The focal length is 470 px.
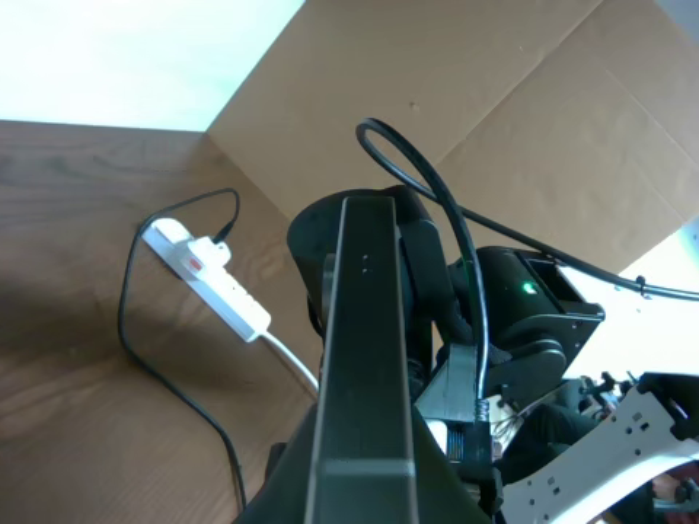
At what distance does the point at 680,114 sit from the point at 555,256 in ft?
2.417

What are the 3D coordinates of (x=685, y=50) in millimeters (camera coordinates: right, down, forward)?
(588, -372, 790)

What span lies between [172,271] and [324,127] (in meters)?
0.484

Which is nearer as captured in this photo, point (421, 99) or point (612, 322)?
point (612, 322)

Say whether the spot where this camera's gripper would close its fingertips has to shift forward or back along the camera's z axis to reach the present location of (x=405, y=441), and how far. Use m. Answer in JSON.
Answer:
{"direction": "back", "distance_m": 0.031}

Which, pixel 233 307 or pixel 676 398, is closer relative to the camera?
pixel 676 398

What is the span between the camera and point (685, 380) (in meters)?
0.376

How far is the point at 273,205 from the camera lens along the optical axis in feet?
3.458

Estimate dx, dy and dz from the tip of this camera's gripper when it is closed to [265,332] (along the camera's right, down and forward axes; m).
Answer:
(-0.122, 0.066, 0.582)

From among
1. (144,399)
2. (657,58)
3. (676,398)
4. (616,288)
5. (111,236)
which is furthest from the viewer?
(657,58)

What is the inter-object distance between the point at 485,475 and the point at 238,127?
959 mm

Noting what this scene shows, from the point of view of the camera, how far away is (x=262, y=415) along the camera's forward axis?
576 millimetres

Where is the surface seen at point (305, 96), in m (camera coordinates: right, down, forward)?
(-0.091, -0.341, 0.983)

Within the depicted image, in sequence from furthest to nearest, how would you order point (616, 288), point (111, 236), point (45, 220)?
point (111, 236), point (45, 220), point (616, 288)

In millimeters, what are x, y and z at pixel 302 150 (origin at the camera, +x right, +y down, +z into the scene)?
(-99, -235, 1008)

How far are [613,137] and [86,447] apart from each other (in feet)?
3.023

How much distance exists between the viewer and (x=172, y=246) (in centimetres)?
64.1

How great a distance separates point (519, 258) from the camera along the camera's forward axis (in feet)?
0.972

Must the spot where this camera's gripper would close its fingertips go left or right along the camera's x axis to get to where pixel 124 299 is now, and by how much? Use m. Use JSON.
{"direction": "left", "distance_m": 0.258}

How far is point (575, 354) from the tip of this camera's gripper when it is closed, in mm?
220

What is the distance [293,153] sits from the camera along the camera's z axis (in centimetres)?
101.6

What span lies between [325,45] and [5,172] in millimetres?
619

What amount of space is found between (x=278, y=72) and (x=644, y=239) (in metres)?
0.799

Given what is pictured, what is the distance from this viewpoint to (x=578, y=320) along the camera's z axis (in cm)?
25.9

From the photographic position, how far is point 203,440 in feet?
1.604

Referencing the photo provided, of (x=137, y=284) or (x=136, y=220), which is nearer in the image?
(x=137, y=284)

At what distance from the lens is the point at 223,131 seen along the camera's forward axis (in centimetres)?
105.4
